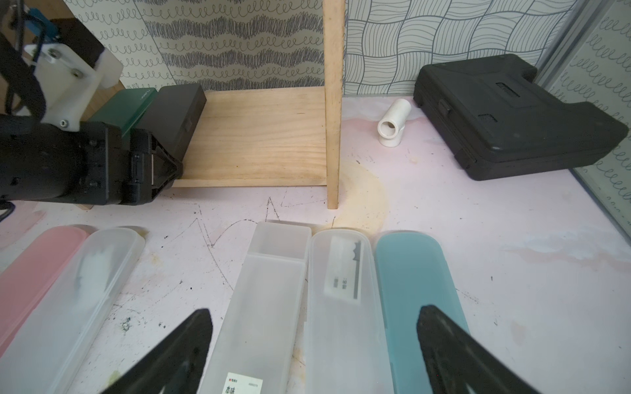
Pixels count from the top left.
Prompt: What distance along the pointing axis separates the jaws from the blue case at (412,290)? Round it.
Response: 10 cm.

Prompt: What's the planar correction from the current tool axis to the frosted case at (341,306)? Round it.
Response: Right by 3 cm, down by 11 cm.

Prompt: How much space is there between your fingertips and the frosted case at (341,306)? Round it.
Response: 15 cm.

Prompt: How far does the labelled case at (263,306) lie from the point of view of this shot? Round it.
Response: 23 cm.

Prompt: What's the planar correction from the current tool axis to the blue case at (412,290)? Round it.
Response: Right by 10 cm, down by 10 cm.

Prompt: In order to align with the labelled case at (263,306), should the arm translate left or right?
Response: Left.

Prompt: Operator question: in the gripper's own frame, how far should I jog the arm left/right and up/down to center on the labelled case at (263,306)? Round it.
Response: Left by 5 cm, down by 11 cm.

